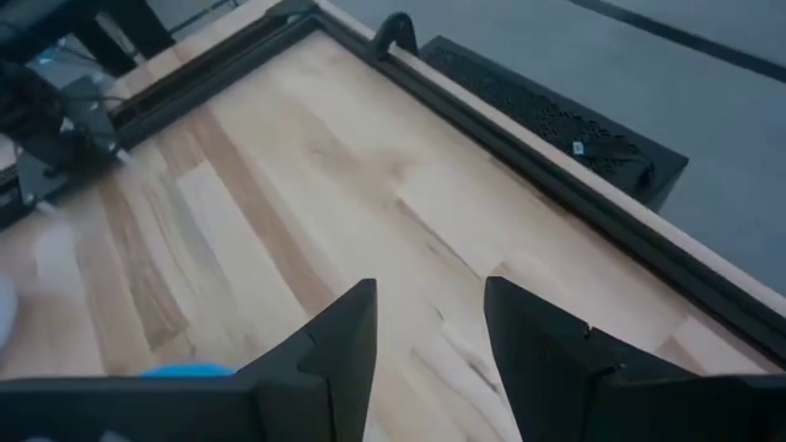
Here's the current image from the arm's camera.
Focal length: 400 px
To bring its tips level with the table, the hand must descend 20.5cm.
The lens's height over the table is 30.8cm.
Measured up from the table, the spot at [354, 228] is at 0.0cm.
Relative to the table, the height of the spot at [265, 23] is 1.7cm.
